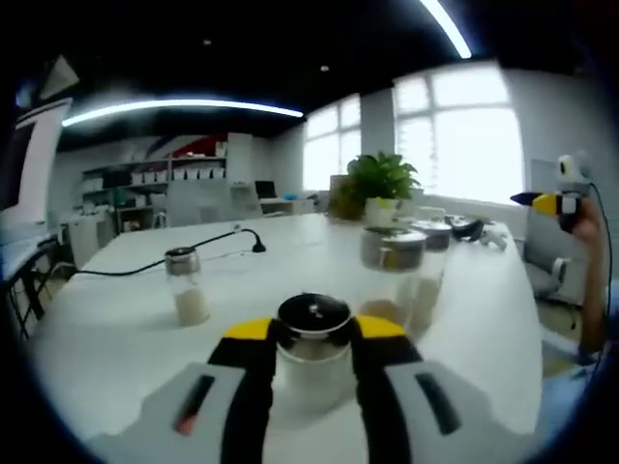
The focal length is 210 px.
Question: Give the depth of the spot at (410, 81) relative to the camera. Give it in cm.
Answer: 202.4 centimetres

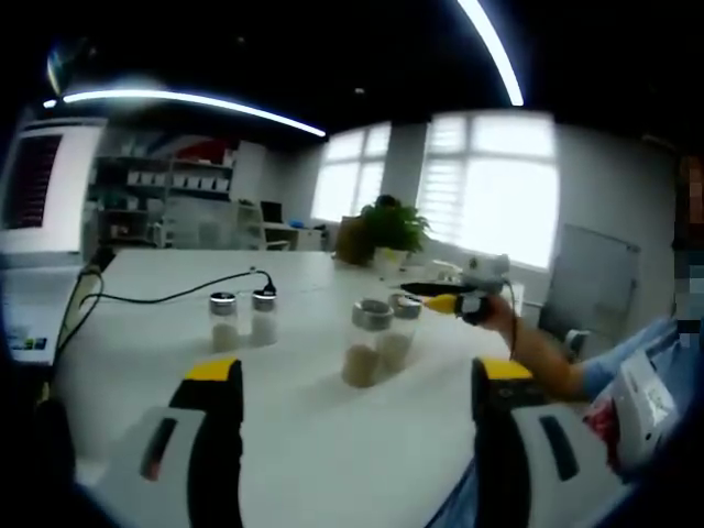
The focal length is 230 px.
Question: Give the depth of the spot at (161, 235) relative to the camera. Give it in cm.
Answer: 176.7 centimetres

